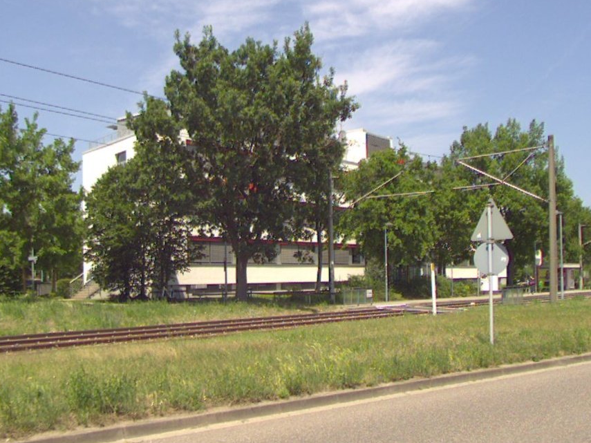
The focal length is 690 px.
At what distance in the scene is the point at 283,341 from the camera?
44.0 ft

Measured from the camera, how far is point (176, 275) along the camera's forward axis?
147 ft

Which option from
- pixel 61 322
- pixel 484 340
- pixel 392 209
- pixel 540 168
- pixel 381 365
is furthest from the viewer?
pixel 540 168

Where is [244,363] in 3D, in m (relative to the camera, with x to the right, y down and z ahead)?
(-0.72, 1.89, 9.36)

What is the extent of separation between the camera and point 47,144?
33230mm

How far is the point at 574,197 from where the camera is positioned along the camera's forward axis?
67.5 metres

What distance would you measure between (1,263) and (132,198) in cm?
2378

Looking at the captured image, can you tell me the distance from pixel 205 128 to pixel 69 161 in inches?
284

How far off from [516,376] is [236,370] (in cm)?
465

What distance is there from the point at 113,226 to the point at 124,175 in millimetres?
4090

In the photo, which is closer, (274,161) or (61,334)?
(61,334)

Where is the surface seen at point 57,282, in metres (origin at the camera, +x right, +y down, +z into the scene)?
(-20.49, 4.98, 57.02)

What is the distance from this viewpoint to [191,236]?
4107 centimetres

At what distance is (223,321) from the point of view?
25.8m

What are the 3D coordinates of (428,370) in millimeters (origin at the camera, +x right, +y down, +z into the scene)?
(1834, 2005, 9783)

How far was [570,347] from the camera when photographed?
1339 centimetres

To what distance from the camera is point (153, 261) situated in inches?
1568

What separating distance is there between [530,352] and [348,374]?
16.2 ft

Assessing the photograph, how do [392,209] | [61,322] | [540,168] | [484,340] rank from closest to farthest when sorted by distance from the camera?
[484,340], [61,322], [392,209], [540,168]

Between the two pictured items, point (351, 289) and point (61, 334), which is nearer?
point (61, 334)

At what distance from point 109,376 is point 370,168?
40422 mm

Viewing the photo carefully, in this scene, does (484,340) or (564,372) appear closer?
(564,372)

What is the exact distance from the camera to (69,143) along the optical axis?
32902 millimetres
